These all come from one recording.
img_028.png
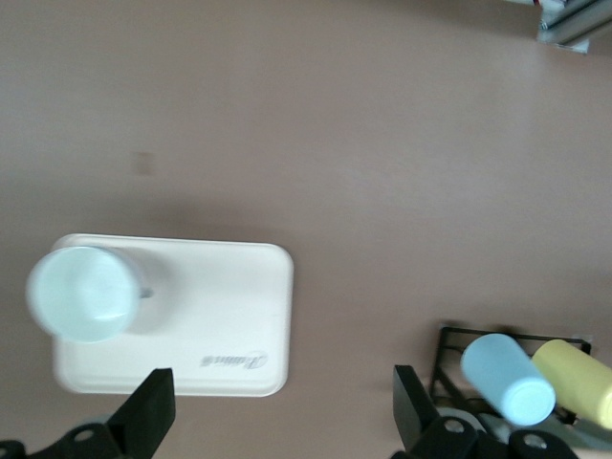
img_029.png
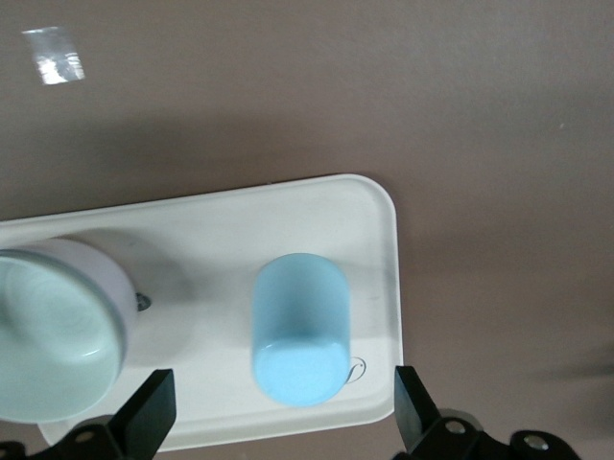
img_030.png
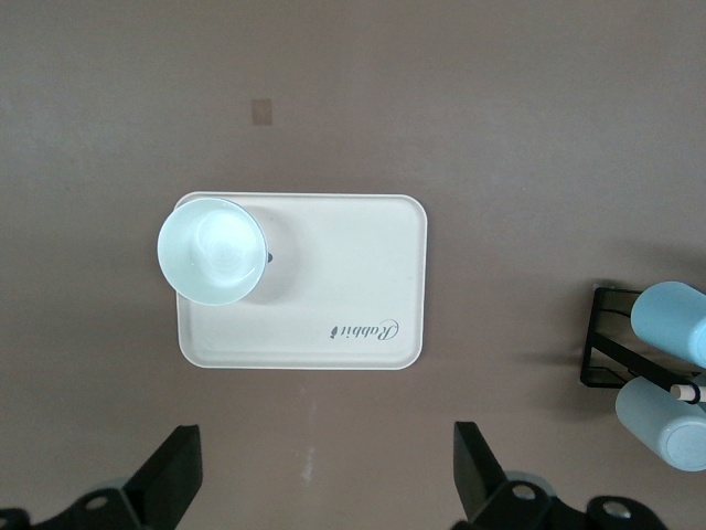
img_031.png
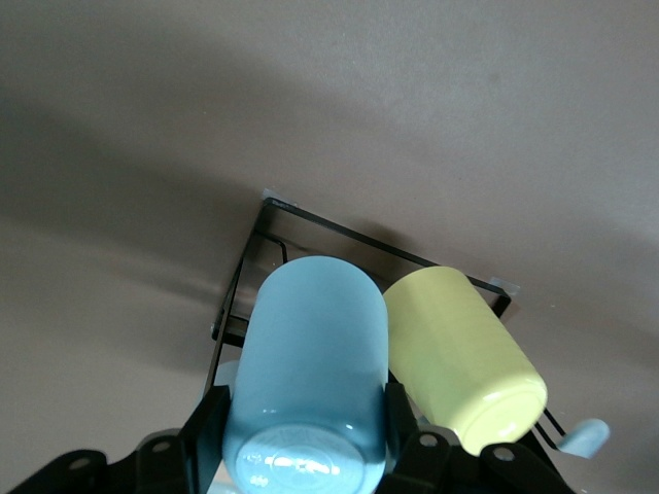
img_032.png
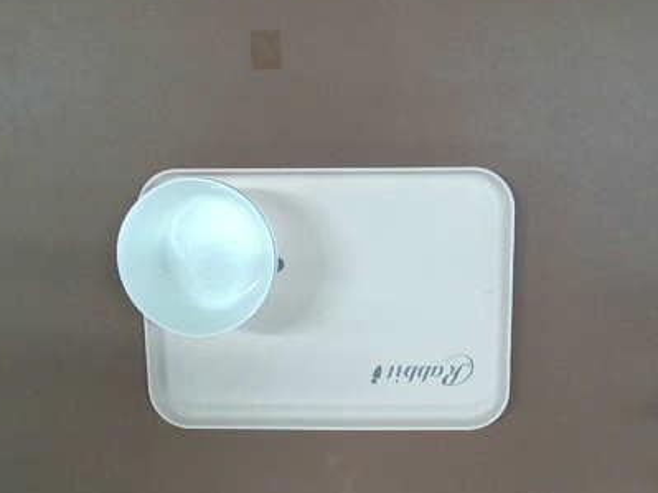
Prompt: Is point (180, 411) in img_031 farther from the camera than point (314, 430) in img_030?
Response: No

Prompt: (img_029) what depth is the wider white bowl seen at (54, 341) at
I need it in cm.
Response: Roughly 27.3 cm

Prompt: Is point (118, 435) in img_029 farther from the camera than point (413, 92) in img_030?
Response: No

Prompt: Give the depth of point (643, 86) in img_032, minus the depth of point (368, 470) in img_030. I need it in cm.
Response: -8.5 cm

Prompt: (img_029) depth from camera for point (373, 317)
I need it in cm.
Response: Roughly 29.4 cm

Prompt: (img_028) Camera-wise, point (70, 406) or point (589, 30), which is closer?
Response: Point (589, 30)

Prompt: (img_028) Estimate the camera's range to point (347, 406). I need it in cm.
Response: Roughly 54.2 cm

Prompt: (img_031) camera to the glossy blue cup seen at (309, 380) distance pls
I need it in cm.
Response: Roughly 13.1 cm

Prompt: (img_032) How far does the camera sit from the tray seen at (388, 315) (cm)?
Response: Roughly 53.1 cm

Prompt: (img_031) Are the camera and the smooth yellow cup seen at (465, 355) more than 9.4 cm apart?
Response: Yes

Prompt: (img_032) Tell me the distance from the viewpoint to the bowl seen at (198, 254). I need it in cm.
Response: Roughly 52.6 cm

